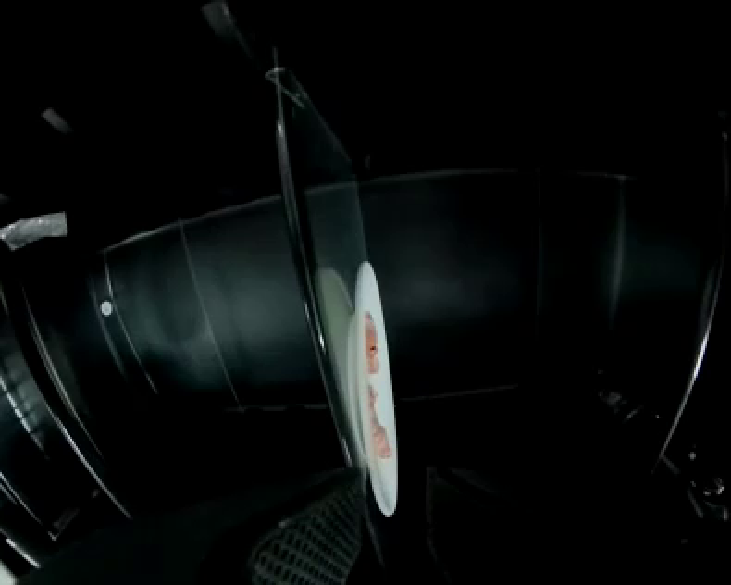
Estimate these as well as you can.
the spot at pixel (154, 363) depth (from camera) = 39.6 centimetres
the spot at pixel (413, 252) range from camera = 31.0 centimetres
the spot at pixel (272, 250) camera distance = 32.9 centimetres
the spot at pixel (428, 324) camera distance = 32.9 centimetres
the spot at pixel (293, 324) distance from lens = 35.1 centimetres
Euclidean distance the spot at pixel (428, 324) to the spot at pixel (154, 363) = 43.2 centimetres
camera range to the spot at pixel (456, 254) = 30.6 centimetres
